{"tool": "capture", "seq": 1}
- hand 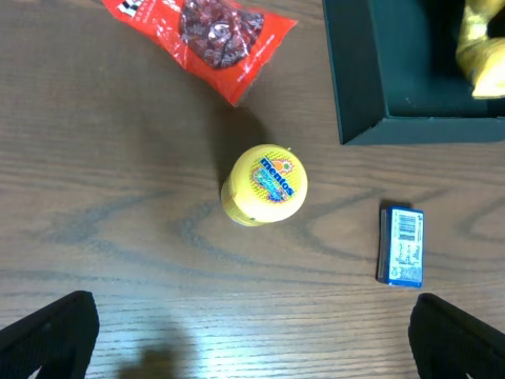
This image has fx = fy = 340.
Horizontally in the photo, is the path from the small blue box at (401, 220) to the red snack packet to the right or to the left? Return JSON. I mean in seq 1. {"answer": "left"}
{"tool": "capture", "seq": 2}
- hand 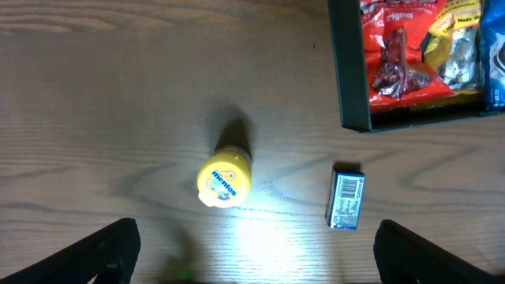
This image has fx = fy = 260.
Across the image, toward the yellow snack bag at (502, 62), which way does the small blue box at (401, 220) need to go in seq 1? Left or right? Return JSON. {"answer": "right"}
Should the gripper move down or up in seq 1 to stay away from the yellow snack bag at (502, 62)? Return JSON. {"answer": "down"}
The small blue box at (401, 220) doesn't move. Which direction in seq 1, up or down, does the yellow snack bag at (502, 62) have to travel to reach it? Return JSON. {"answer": "down"}
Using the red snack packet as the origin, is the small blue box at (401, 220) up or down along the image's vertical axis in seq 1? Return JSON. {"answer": "down"}
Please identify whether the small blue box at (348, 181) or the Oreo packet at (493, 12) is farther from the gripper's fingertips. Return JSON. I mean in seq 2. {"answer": "Oreo packet"}
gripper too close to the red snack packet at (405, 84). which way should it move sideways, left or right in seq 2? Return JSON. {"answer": "left"}
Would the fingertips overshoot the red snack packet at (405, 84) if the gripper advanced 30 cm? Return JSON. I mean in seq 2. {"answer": true}
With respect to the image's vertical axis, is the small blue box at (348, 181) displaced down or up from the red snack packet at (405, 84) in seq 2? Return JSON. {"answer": "down"}
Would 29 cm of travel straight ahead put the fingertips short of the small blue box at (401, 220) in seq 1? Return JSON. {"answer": false}
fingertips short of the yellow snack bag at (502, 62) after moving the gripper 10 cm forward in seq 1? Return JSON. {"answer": true}
